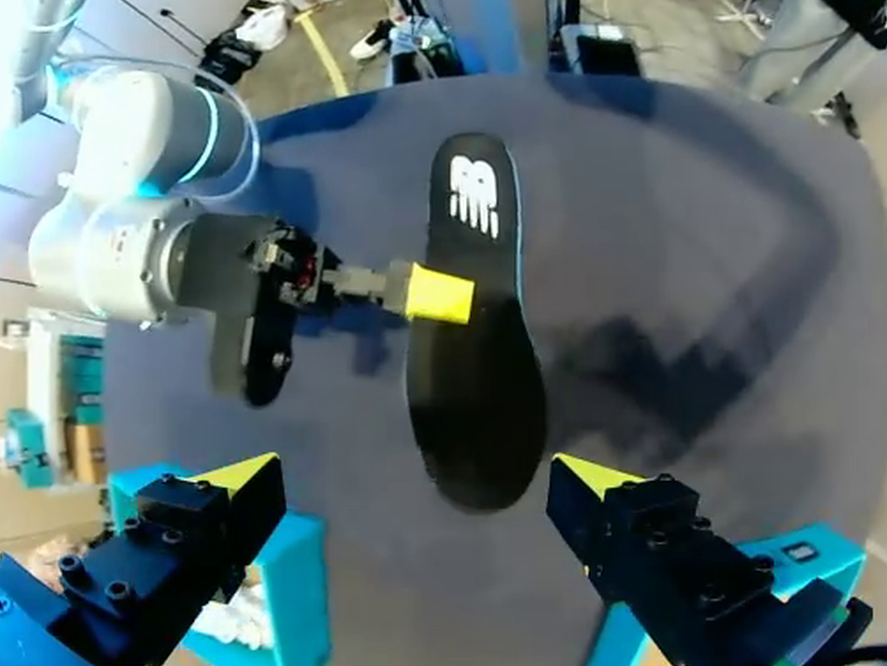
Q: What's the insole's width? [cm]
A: 7
